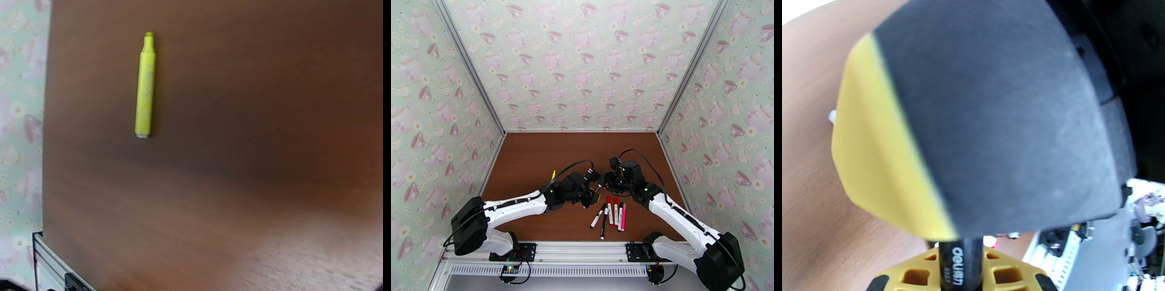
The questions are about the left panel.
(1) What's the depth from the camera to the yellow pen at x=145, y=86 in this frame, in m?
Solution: Around 0.366 metres.
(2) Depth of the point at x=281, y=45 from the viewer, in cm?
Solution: Estimated at 25.1 centimetres.
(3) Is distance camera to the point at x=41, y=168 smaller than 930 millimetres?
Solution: Yes.
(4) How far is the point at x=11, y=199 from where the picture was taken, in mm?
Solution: I'd say 669 millimetres.
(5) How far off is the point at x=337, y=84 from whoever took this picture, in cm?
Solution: The depth is 21.8 centimetres.
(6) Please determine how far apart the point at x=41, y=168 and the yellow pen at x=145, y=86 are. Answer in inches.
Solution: About 18.8 inches.
